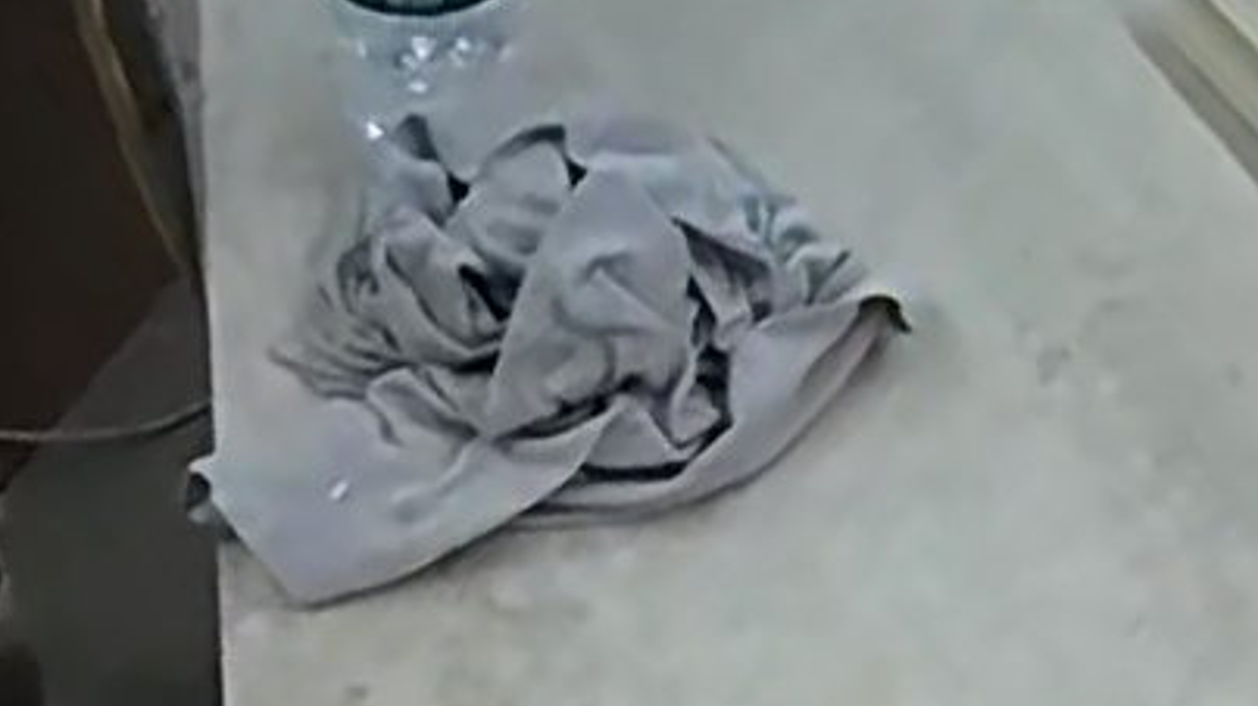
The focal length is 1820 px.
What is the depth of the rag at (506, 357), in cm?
51.2
